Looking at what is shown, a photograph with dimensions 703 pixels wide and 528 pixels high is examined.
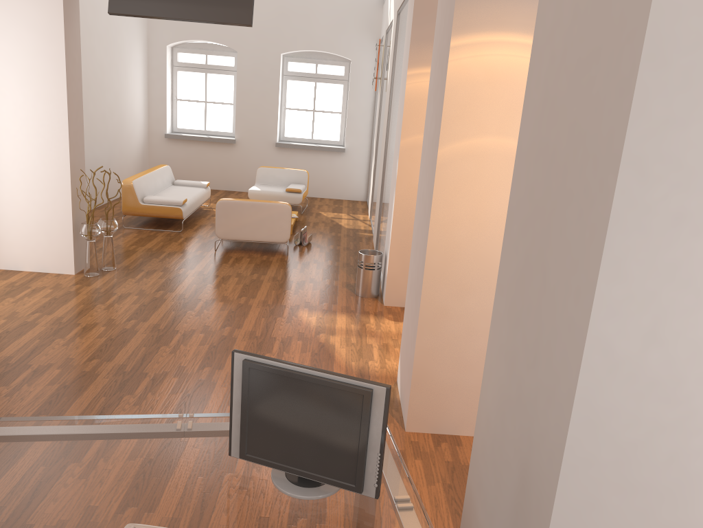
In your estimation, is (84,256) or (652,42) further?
(84,256)

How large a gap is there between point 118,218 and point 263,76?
4.21m

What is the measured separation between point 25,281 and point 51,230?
1.84ft

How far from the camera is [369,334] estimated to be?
5272mm

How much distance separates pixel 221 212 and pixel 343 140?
17.2 ft

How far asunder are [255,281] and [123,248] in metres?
1.95

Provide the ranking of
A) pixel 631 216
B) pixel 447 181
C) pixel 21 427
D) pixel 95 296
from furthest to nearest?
pixel 95 296 > pixel 447 181 > pixel 21 427 > pixel 631 216

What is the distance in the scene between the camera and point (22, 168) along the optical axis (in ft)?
19.4

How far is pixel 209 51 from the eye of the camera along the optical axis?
1157cm

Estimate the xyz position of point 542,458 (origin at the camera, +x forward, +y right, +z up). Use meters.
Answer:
(1.41, 0.44, -0.45)

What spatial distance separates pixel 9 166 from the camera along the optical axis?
5905 millimetres

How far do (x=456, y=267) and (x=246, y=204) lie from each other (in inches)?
170

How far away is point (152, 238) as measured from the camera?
25.8ft

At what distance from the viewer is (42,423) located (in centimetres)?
219

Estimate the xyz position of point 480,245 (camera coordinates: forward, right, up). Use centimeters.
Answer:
(346, 74, 11)

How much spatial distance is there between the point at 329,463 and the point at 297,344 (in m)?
3.10

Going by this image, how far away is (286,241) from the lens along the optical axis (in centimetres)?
751

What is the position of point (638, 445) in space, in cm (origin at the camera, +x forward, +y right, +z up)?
(128, 60, -38)

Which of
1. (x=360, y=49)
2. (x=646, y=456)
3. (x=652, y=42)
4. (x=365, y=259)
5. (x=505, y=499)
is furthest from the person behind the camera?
(x=360, y=49)

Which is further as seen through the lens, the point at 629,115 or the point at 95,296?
the point at 95,296

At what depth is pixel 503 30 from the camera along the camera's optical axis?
10.4 ft

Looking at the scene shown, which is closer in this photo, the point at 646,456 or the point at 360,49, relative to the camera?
the point at 646,456

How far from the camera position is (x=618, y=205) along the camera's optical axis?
3.75ft
